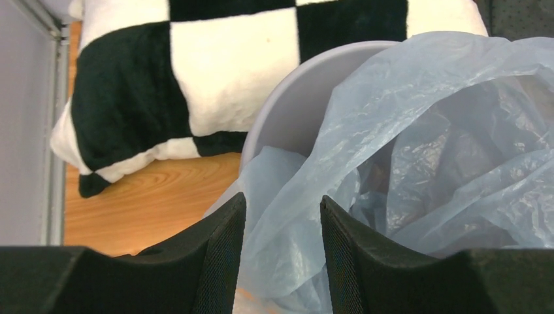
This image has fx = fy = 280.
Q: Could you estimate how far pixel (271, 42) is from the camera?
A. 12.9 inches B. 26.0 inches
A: A.
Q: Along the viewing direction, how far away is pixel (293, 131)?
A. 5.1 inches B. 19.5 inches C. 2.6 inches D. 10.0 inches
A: D.
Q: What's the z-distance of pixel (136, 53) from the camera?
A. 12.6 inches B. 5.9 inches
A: A.
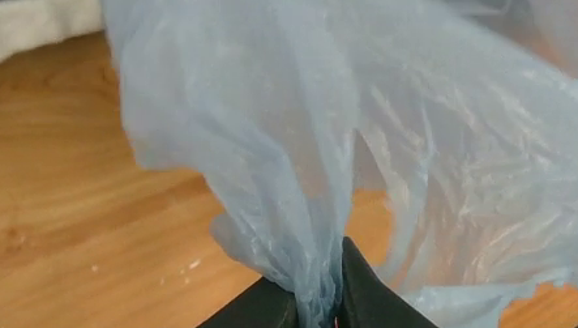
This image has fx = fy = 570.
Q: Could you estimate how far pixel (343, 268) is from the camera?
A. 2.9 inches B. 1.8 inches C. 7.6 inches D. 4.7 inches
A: D.
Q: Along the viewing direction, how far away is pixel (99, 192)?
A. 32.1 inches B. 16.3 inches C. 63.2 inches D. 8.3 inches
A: B.
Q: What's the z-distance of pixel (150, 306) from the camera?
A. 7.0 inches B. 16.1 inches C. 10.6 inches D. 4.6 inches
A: B.
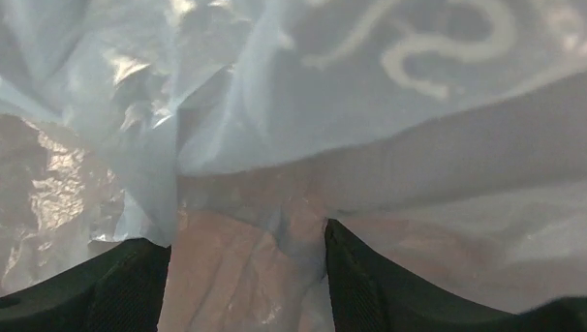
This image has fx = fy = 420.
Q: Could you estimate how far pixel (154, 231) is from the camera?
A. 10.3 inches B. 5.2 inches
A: B.
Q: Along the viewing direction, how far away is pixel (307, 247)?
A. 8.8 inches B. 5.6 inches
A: B.
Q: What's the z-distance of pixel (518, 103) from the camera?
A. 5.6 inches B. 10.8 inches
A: A.
